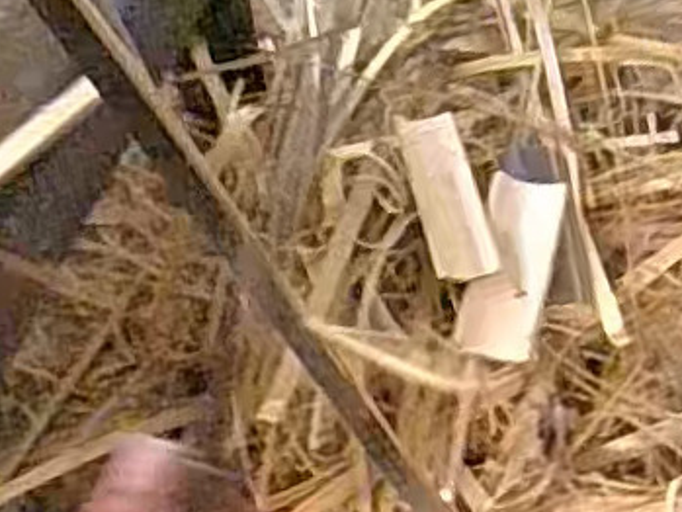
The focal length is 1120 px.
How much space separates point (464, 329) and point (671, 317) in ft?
0.550

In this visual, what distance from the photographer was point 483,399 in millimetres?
785

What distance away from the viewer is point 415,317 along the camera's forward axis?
789 mm

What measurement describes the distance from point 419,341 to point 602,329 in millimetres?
135

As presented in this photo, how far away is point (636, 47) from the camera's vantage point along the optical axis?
91.3 cm

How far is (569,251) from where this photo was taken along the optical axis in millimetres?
799

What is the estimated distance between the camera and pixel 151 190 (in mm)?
900

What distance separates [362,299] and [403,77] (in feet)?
0.718

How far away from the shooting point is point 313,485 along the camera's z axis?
0.761 meters

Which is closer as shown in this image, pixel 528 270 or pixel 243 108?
pixel 528 270

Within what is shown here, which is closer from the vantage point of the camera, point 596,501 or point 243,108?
point 596,501

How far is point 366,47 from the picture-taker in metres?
0.910

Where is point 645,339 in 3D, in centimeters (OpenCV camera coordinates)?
(22.6, 6.2, 81.7)

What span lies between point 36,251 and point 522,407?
345 mm

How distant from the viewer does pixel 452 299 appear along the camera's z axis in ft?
2.587

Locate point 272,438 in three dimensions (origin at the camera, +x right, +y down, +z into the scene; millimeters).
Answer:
(-44, 121, 760)

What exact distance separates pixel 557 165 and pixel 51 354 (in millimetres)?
413

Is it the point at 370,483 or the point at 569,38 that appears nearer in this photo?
the point at 370,483

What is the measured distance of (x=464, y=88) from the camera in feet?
2.982

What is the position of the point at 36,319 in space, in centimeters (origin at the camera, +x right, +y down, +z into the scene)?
(-23.3, 4.8, 89.2)

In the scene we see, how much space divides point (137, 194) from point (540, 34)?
14.23 inches
